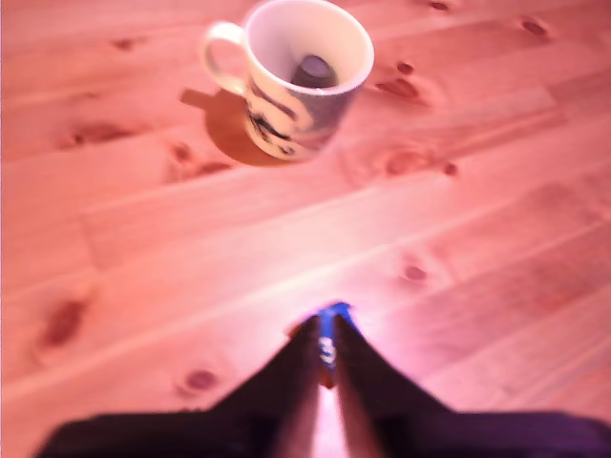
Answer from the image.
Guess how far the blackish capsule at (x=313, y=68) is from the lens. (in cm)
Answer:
30.5cm
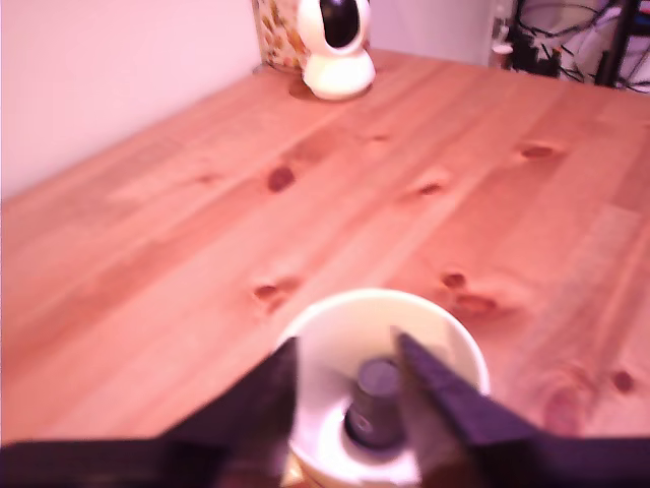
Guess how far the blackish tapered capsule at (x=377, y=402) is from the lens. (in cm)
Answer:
20.0cm
